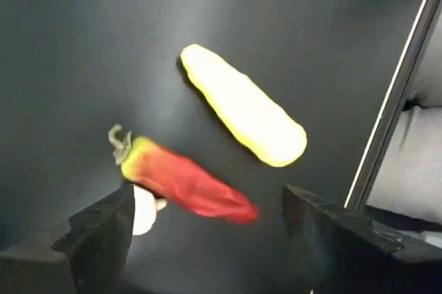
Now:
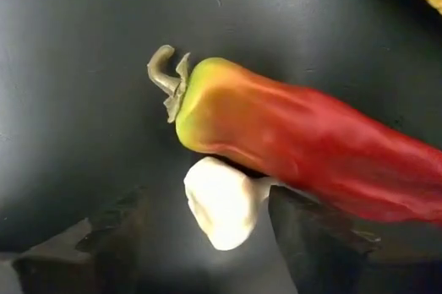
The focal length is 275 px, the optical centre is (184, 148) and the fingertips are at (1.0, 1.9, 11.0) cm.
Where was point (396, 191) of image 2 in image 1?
[213, 202]
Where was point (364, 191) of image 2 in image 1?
[201, 201]
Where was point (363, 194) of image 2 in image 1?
[201, 203]
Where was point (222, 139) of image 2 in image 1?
[144, 175]
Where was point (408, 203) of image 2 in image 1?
[218, 208]
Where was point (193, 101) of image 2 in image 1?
[134, 156]
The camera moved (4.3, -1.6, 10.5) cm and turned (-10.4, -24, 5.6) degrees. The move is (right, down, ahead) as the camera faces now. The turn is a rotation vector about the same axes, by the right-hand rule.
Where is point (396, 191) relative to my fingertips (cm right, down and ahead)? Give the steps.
Match in image 1: (213, 202)
Lens distortion: too large to triangulate
Depth ≈ 9.0 cm
Right of the camera = (x - centre x) · depth / focal length = (396 - 184) · 9.0 / 275 = 6.9 cm
Down from the camera = (y - centre y) · depth / focal length = (191 - 148) · 9.0 / 275 = 1.4 cm
From the fingertips = (right, down, depth) - fingertips = (6.9, 1.4, 9.0) - (1.0, 1.9, 11.0) = (5.9, -0.5, -2.0) cm
Would closing now pinch that exact spot? no
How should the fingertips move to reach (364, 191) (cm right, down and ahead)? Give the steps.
Match in image 1: (201, 201)
Lens distortion: small
Corrected for the turn = (201, 201) rotated by (10.4, 24, -5.6) degrees = (329, 145)
Disparity in y = 145 - 191 = -46 px
Pixels from centre = 145 - 148 = -3 px
Depth = (focal length · move down - pixels from centre · move ahead) / disparity = (275 · (-1.6) - (-3) · 10.5) / (-46) = (-440 - (-31.5)) / (-46) = -408.5 / (-46) = 8.9 cm
Right of the camera = (x - centre x) · depth / focal length = (364 - 184) · 8.9 / 275 = 5.8 cm
Down from the camera = (y - centre y) · depth / focal length = (191 - 148) · 8.9 / 275 = 1.4 cm
From the fingertips = (right, down, depth) - fingertips = (5.8, 1.4, 8.9) - (1.0, 1.9, 11.0) = (4.8, -0.5, -2.1) cm
Would closing now pinch that exact spot? maybe
